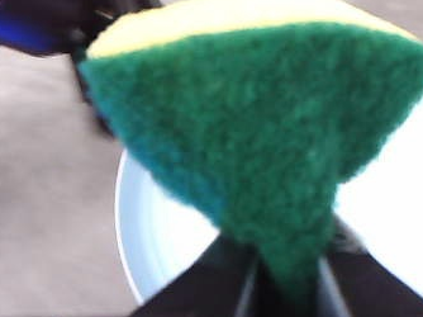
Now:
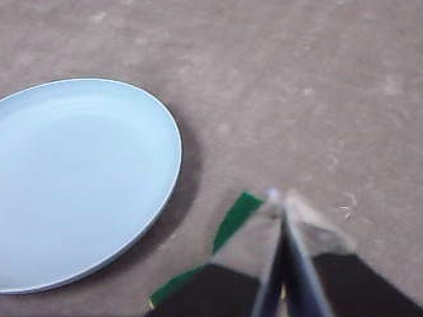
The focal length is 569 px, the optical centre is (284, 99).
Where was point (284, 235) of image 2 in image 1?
on the gripper
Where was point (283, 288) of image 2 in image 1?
on the gripper
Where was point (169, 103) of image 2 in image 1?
out of view
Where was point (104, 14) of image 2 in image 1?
out of view
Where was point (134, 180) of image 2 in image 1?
[381, 197]
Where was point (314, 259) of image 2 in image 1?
on the gripper
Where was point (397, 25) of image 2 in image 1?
out of view
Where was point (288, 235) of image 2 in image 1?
on the gripper
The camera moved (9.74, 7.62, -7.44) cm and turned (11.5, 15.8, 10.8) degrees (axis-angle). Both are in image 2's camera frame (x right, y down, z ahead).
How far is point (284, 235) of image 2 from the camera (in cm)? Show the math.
In image 1: it moves with the camera, so can't triangulate
Estimated depth ≈ 11.3 cm
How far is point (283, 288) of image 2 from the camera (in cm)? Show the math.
In image 1: it moves with the camera, so can't triangulate
Estimated depth ≈ 12.3 cm
